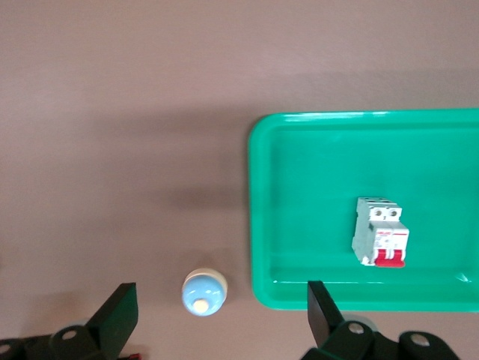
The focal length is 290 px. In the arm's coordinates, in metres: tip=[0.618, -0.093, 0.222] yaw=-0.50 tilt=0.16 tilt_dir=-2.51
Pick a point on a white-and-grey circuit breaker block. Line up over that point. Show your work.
White-and-grey circuit breaker block: pixel (381, 232)
Where the gripper would land: (243, 181)
Error right in the picture: about 0.159 m
Error up in the picture: about -0.042 m
Picture right, in the arm's axes = (cos(yaw), sin(yaw)) = (cos(-0.50), sin(-0.50)) = (0.878, -0.479)
Picture up, in the arm's axes = (-sin(yaw), cos(yaw)) = (0.479, 0.878)
Move = error right * picture right + error up * picture up = 0.159 * (0.878, -0.479) + (-0.042) * (0.479, 0.878) = (0.119, -0.113) m
Target = tip + move = (0.618, -0.093) + (0.119, -0.113) = (0.737, -0.206) m
Length of the move = sqrt(0.119^2 + (-0.113)^2) = 0.164 m
Lined up to begin with (within 0.02 m)? 0.164 >= 0.02, so no
